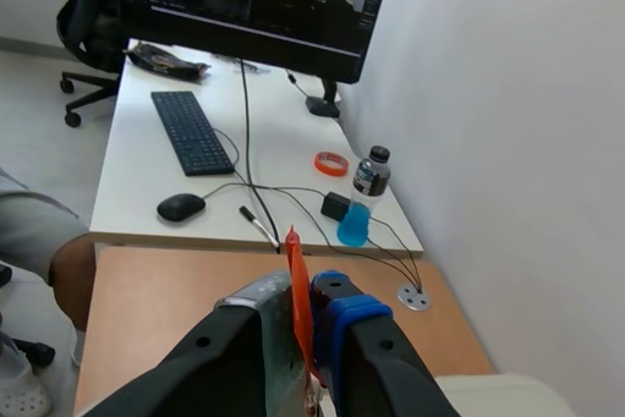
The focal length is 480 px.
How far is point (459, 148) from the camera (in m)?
1.011
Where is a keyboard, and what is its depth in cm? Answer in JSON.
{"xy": [199, 152], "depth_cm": 109.5}
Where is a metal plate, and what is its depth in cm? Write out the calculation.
Position in the image: (415, 300)
Edge pixels: (398, 291), (429, 304)
Size in the image = √((429 - 398)² + (304 - 291)²) = 34 px
Real size ≈ 7.0 cm
Depth = focal length × real size / size in the image = 480 × 7.0 / 34 = 98.8 cm
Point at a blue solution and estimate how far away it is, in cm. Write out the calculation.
Position in the image: (352, 231)
Edge pixels: (346, 245), (365, 206)
Size in the image = √((365 - 346)² + (245 - 206)²) = 43 px
Real size ≈ 9.1 cm
Depth = focal length × real size / size in the image = 480 × 9.1 / 43 = 101.6 cm
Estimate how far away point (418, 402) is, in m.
0.073
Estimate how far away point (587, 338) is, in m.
0.714
